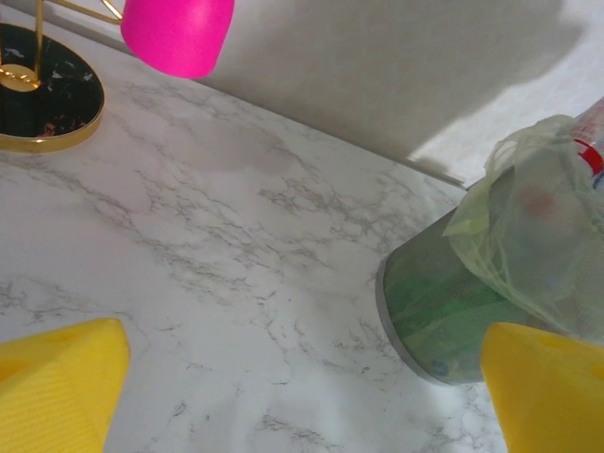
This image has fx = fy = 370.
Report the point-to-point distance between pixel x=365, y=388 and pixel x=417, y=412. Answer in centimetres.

Approximately 8.5 centimetres

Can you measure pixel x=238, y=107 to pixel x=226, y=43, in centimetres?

Approximately 8.7 centimetres

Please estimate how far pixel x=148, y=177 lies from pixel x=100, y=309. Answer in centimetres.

Approximately 15.6 centimetres

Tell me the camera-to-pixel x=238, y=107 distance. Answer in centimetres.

Approximately 55.4 centimetres

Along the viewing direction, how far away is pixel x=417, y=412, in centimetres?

Approximately 46.0 centimetres

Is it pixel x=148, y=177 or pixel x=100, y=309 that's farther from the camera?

Pixel x=148, y=177

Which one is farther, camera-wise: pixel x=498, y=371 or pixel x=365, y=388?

Pixel x=365, y=388

